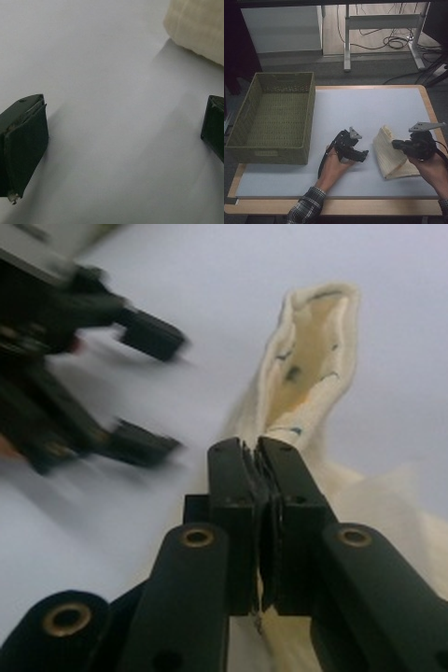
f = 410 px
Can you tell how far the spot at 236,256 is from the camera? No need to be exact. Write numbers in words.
thirty-three centimetres

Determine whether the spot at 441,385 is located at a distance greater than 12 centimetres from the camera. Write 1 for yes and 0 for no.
1

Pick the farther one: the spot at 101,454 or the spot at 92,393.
the spot at 92,393

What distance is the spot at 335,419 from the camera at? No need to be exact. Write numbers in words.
twenty-four centimetres

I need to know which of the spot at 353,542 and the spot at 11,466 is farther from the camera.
the spot at 11,466

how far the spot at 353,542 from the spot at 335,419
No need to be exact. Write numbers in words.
seventeen centimetres

